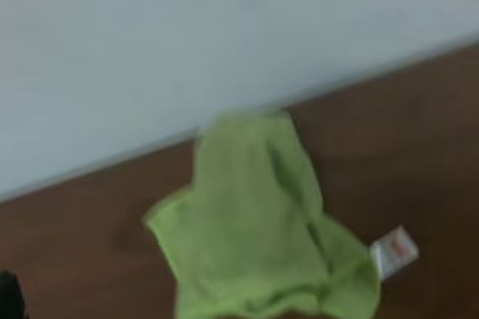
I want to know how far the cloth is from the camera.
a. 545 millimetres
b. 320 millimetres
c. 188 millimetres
b. 320 millimetres
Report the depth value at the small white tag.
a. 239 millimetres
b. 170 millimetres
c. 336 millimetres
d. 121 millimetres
c. 336 millimetres
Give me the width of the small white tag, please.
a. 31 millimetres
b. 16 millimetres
a. 31 millimetres
